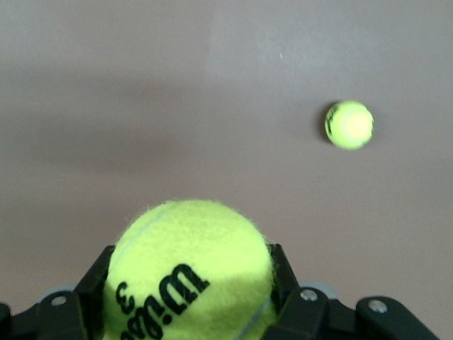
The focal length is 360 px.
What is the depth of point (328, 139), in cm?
56.5
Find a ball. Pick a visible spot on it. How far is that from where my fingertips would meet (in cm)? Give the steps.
Where the fingertips would meet: pixel (193, 258), depth ≈ 16.4 cm
Ball: pixel (189, 284), depth ≈ 10.9 cm
Ahead = object depth − fingertip depth = 10.9 − 16.4 = -5.5 cm
Right of the fingertips ≈ 0.2 cm
Down from the fingertips ≈ -1.2 cm
Straight-line distance = √(ahead² + right² + down²) = √((-5.5)² + 0.2² + (-1.2)²) = 5.6 cm
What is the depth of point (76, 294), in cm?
11.5
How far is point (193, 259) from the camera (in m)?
0.114
